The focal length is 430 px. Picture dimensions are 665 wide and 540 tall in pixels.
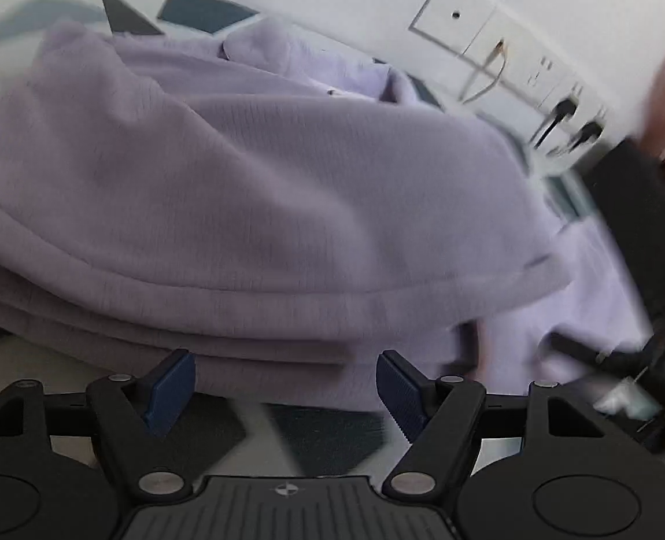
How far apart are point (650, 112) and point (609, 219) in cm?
24.0

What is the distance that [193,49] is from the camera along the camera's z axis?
0.290 m

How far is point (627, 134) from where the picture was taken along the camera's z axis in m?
0.643

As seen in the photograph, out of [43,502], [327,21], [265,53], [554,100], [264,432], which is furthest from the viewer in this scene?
[554,100]

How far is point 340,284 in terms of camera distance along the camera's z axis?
16.8 cm

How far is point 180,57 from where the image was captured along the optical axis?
262mm

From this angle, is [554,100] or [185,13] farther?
[554,100]

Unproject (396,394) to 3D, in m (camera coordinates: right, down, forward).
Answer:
(0.019, 0.036, 0.121)

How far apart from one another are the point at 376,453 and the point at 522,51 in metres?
0.569

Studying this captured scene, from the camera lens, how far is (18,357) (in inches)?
5.88

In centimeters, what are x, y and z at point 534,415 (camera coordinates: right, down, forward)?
(4.4, 3.1, 8.3)

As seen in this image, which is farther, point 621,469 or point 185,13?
point 185,13

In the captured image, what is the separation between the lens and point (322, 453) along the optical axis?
0.645 ft

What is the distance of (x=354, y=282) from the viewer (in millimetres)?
169

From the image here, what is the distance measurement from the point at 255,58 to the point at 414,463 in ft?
1.051

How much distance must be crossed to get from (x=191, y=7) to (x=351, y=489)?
0.483 m

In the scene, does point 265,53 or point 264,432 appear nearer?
point 264,432

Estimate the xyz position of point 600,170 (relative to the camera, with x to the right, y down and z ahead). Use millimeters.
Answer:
(476, -169, 649)

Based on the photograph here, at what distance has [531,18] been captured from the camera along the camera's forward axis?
1.585 ft

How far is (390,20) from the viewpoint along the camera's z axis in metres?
0.490

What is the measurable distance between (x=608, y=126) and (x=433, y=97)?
0.367 metres

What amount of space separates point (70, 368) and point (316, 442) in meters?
0.118

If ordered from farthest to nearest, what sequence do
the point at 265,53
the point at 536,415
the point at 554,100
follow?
the point at 554,100 → the point at 265,53 → the point at 536,415
